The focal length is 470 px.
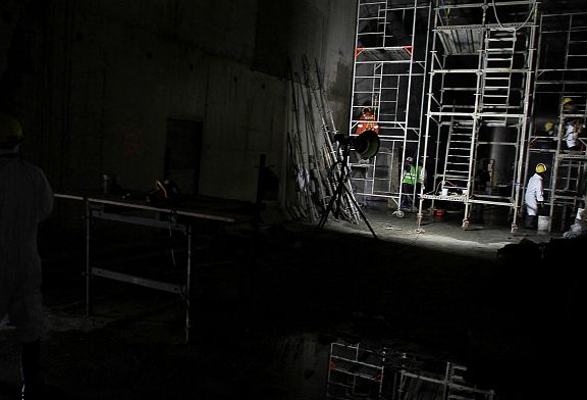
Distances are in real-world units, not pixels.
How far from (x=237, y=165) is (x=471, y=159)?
599 cm

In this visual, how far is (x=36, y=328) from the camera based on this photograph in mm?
2986

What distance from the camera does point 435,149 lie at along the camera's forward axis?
16.9 metres

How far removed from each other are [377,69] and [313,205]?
7096mm

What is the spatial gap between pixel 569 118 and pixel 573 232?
6.45 metres

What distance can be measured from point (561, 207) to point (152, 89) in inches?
552

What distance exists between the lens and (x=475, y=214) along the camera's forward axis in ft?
51.6

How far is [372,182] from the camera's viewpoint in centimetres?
1594

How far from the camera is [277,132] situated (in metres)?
11.6

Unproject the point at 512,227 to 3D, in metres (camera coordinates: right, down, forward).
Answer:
(5.71, 0.69, 12.91)

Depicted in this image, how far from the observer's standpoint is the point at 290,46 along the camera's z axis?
462 inches

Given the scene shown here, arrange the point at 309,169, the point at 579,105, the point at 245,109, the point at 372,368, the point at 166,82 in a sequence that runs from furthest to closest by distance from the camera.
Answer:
the point at 579,105
the point at 309,169
the point at 245,109
the point at 166,82
the point at 372,368

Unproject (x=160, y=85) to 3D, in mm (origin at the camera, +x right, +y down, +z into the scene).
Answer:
(-2303, -1986, 7872)

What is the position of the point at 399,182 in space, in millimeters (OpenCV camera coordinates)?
(3491, -609, 15871)

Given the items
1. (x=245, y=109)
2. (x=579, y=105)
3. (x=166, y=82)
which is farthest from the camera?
(x=579, y=105)

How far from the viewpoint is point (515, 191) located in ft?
42.2

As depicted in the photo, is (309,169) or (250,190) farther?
(309,169)

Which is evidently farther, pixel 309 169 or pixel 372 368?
pixel 309 169

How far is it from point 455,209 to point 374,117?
4.14 meters

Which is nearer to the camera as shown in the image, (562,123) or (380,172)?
(562,123)

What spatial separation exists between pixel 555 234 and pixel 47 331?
1232cm

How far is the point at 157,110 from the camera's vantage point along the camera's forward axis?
7878 mm

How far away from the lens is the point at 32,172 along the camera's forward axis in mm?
3043
